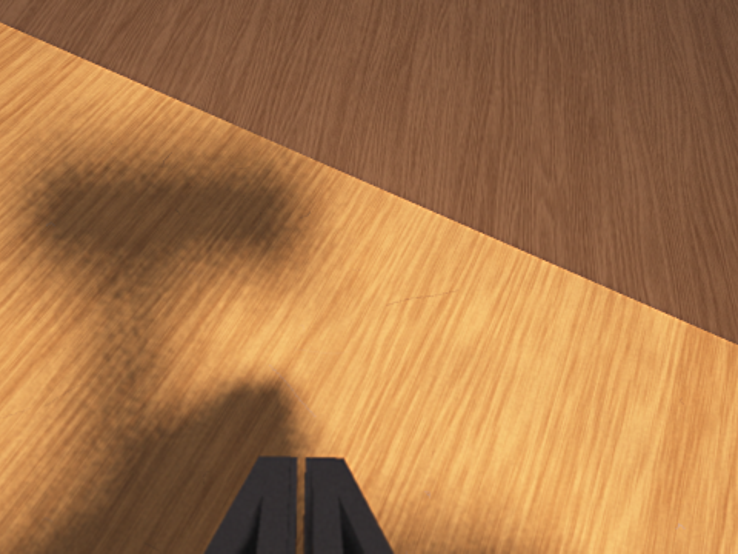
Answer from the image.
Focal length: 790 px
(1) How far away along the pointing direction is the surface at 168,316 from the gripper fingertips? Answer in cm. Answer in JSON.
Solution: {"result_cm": 8.2}
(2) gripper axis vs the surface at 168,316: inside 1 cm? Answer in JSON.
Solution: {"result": false}
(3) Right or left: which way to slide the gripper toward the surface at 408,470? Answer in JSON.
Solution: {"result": "right"}
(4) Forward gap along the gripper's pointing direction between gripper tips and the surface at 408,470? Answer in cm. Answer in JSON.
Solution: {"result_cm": 5.7}
